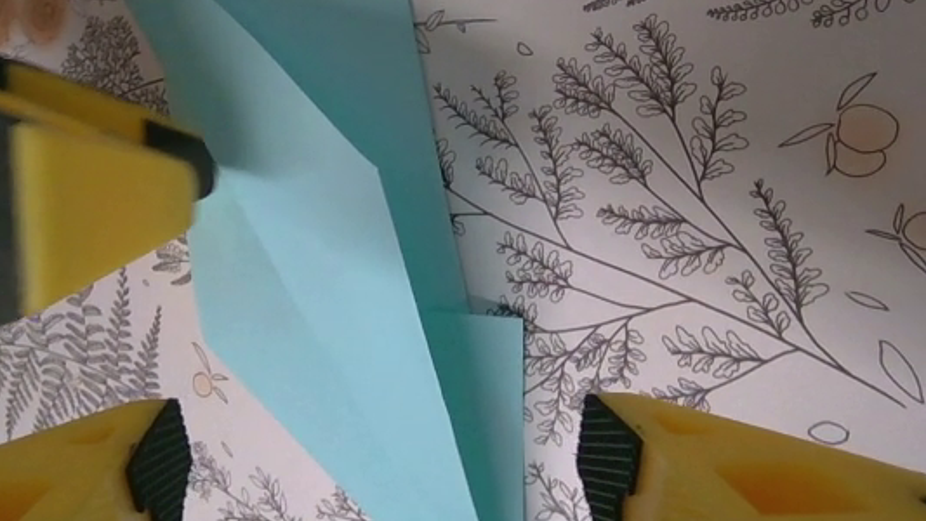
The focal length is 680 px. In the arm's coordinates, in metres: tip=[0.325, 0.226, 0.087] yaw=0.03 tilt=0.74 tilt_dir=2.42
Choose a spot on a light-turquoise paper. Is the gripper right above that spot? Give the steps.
Light-turquoise paper: at (324, 249)
Spot straight below the gripper: (560, 333)
Gap right in the image ~ -0.053 m
Gap up in the image ~ 0.020 m
Image right, in the arm's axes = (cos(yaw), sin(yaw)) = (cos(0.03), sin(0.03)) = (1.000, 0.030)
Image up, in the arm's axes = (-sin(yaw), cos(yaw)) = (-0.030, 1.000)
Move = gap right * image right + gap up * image up = -0.053 * (1.000, 0.030) + 0.020 * (-0.030, 1.000) = (-0.054, 0.018) m
Goal = tip + move = (0.325, 0.226) + (-0.054, 0.018) = (0.271, 0.244) m
Distance to move = sqrt((-0.054)**2 + 0.018**2) = 0.057 m
Lined up (within 0.02 m)? 0.057 >= 0.02, so no
